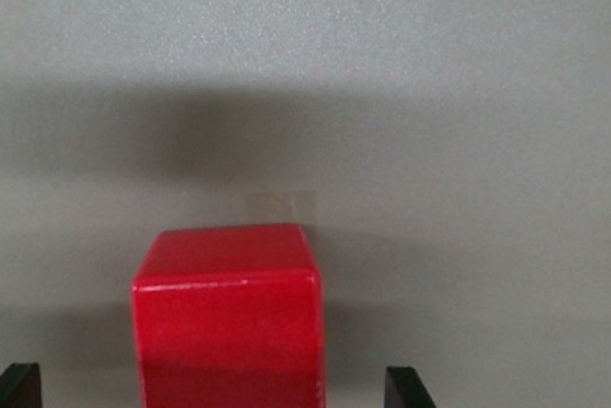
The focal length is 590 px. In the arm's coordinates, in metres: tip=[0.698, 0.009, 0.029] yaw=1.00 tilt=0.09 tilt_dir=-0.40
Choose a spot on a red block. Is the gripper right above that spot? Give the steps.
Red block: pixel (227, 318)
Spot straight below the gripper: (214, 379)
Gap right in the picture ~ 0.005 m
Gap up in the picture ~ 0.021 m
Picture right, in the arm's axes = (cos(yaw), sin(yaw)) = (cos(1.00), sin(1.00)) = (0.540, 0.841)
Picture up, in the arm's axes = (-sin(yaw), cos(yaw)) = (-0.841, 0.540)
Move = gap right * picture right + gap up * picture up = 0.005 * (0.540, 0.841) + 0.021 * (-0.841, 0.540) = (-0.015, 0.016) m
New position = tip + move = (0.698, 0.009) + (-0.015, 0.016) = (0.683, 0.025) m
Length of the move = sqrt((-0.015)**2 + 0.016**2) = 0.022 m
Lined up (within 0.02 m)? 0.022 >= 0.02, so no
